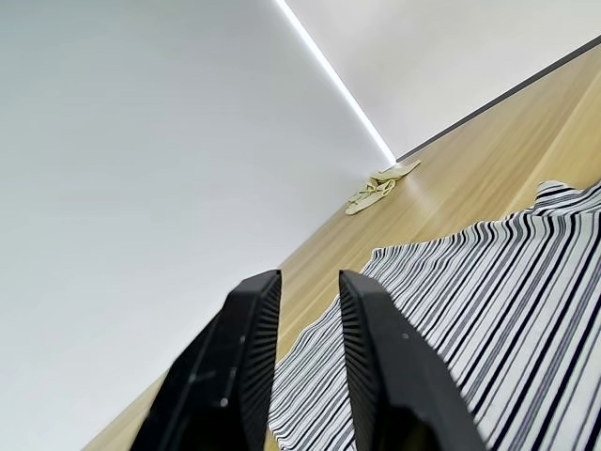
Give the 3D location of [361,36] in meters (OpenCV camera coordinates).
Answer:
(0.164, -0.617, 0.840)

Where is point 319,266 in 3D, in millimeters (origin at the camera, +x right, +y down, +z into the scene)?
(32, 46, 618)

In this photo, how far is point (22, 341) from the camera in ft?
1.744

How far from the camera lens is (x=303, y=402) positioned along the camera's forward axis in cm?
28.3

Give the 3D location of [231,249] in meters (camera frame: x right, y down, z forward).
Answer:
(-0.190, 0.011, 0.731)

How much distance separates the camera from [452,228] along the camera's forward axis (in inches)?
13.87

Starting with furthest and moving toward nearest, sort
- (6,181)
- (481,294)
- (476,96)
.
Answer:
(476,96), (6,181), (481,294)

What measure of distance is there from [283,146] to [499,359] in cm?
75.3

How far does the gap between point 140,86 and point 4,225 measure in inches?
15.89

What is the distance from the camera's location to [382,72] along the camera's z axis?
872 millimetres

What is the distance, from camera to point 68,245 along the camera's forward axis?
0.578m

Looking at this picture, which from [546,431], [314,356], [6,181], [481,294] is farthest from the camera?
[6,181]

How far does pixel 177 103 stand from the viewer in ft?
2.284

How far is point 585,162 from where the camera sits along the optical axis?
279 mm

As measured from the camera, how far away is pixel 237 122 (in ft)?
2.501

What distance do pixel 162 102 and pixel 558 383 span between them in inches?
32.55

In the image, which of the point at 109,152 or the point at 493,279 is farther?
the point at 109,152

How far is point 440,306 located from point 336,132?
0.777m

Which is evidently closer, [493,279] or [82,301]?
[493,279]

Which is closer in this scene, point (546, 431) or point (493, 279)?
point (546, 431)

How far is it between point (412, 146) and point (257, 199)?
1.848 ft

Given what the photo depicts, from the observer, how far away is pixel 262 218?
0.778 metres

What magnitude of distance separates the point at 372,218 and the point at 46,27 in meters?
0.828
